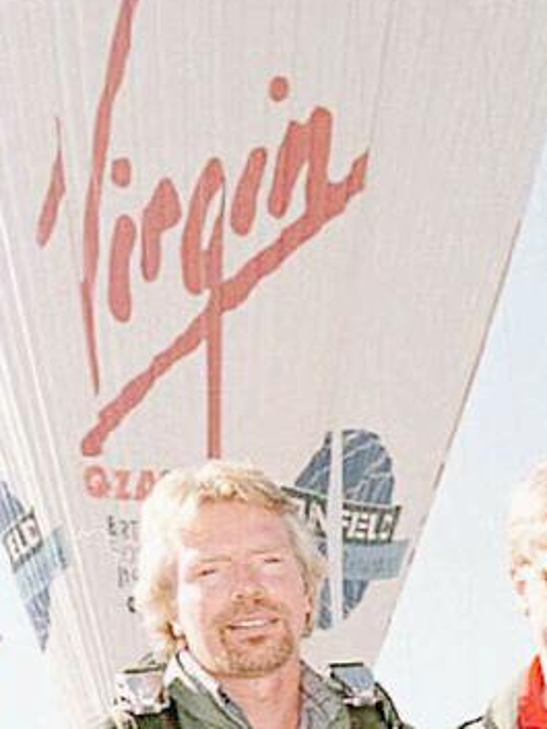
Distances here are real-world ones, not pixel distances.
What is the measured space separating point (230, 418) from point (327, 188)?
149cm

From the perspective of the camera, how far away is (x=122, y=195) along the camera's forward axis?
1496 centimetres

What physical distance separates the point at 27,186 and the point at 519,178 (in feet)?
10.7

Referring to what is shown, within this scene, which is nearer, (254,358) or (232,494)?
(232,494)

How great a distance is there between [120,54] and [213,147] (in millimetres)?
820

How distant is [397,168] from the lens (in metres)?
15.5

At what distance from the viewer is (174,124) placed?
1504cm

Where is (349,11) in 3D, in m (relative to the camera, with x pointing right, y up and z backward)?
(0.46, 2.14, -15.42)

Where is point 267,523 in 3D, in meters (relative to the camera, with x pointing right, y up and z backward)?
(-0.01, -0.27, -4.32)

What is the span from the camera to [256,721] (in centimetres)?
435

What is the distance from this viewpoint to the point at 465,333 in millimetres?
16088

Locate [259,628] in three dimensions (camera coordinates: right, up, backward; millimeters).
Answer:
(-24, -440, -4274)

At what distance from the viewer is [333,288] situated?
15155 mm

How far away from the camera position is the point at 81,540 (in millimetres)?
15094

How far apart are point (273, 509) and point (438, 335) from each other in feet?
38.0

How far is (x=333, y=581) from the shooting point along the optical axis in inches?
587

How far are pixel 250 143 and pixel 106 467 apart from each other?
210 centimetres

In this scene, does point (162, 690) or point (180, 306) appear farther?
point (180, 306)

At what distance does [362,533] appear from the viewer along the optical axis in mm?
15254

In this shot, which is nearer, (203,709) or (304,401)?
(203,709)

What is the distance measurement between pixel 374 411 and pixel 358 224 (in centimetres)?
118
